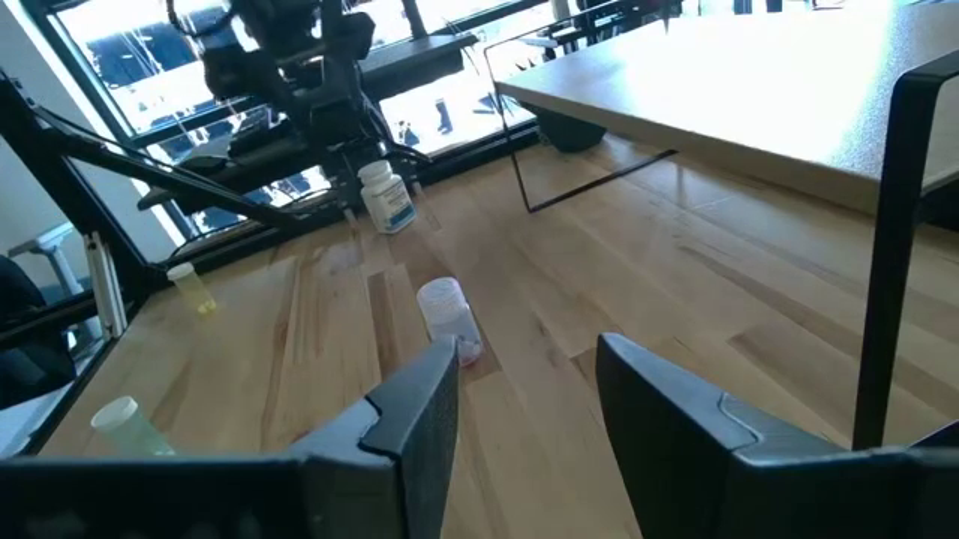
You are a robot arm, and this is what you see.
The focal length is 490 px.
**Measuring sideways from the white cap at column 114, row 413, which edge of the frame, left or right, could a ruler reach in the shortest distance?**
left

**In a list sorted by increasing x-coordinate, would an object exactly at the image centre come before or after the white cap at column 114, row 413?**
after

